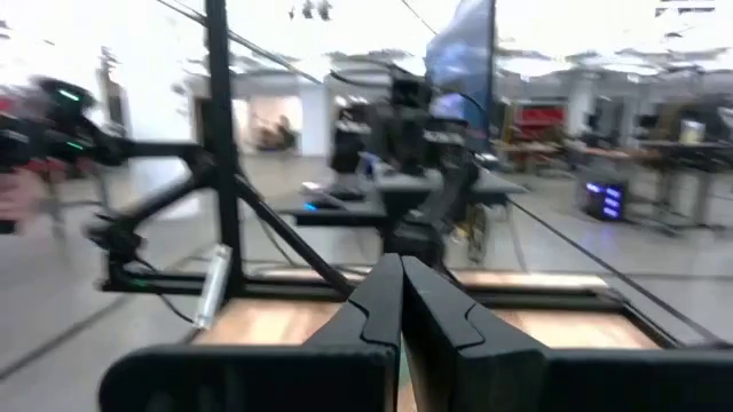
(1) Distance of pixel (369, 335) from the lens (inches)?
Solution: 2.4 inches.
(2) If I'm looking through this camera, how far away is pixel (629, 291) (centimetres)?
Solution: 268.6 centimetres.
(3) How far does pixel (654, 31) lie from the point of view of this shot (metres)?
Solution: 4.705 metres.
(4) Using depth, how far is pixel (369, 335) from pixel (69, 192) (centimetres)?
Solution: 554.4 centimetres.
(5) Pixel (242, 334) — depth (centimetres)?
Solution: 60.1 centimetres.
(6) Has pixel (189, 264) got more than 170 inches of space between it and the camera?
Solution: No.
